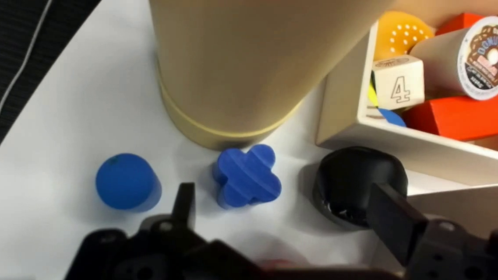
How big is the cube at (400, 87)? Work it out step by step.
True span ≈ 3.7 cm
Endpoints: (395, 57), (404, 107)
Span in pixels = √((404 − 395)² + (107 − 57)²) = 51 px
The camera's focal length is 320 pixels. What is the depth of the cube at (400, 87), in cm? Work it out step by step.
Distance from the camera = focal length × true span ÷ span in pixels = 320 × 3.7 ÷ 51 = 23.2 cm
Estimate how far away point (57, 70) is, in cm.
23.5
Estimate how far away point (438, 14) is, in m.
0.260
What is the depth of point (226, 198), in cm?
19.4
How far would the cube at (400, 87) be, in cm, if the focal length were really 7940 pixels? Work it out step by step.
Distance from the camera = focal length × true span ÷ span in pixels = 7940 × 3.7 ÷ 51 = 576.0 cm
